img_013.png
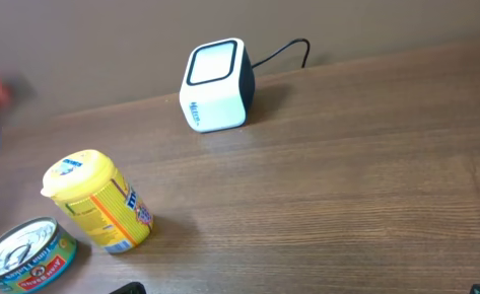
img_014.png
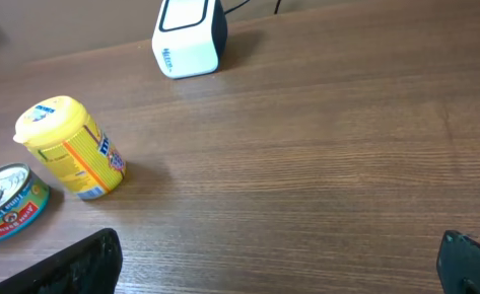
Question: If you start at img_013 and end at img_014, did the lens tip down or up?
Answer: Down

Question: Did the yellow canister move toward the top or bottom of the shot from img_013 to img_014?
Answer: Top

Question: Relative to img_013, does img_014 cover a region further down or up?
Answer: Down

